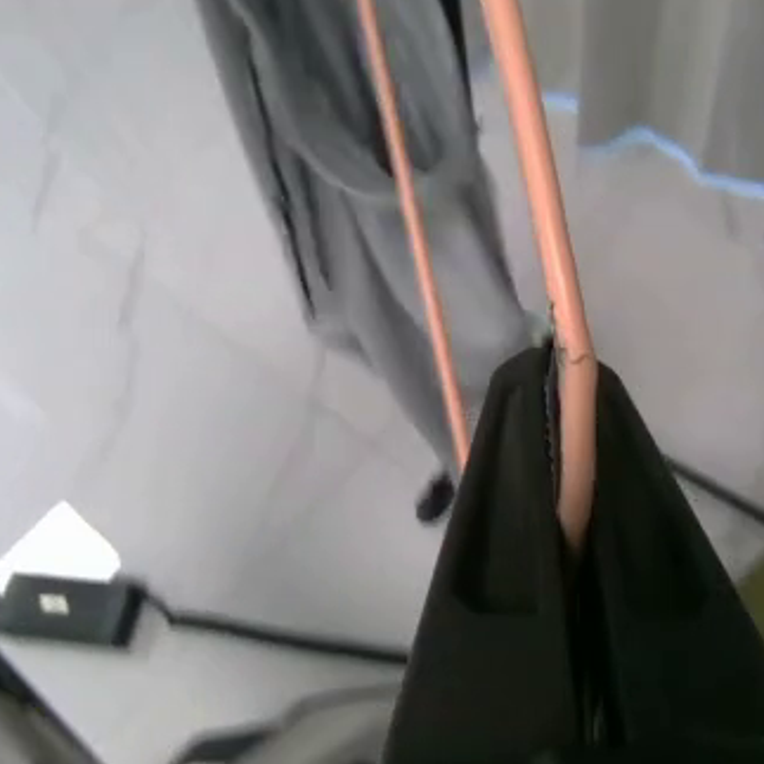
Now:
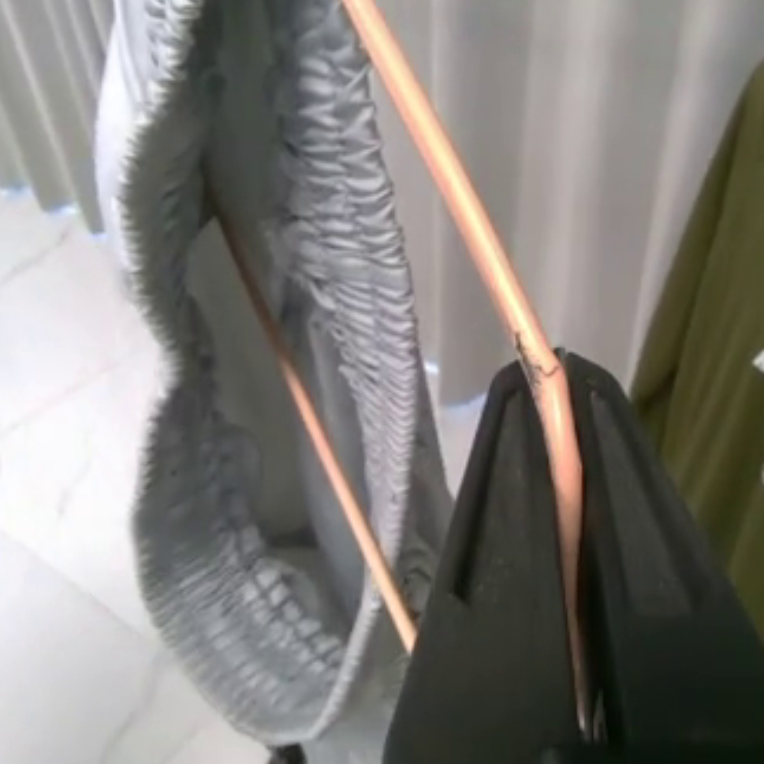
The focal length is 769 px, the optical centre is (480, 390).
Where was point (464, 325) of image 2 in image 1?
[608, 51]
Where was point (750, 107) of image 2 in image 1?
out of view
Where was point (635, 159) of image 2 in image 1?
out of view
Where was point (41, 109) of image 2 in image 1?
out of view
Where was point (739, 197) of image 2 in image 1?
out of view
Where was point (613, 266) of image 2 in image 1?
out of view
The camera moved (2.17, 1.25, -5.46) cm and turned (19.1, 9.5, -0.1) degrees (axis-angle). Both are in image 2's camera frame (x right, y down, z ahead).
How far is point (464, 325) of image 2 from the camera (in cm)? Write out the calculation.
Match in image 1: (608, 51)
Lens distortion: small
With the camera's turn undone = (608, 51) rotated by (-19.1, -9.5, 0.1) degrees = (473, 330)
Shift in x = 473 - 464 = 9 px, too small to triangulate
Depth by eye ≈ 157.9 cm
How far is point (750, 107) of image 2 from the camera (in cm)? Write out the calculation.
Match in image 1: out of view, so can't triangulate
Depth by eye ≈ 58.1 cm
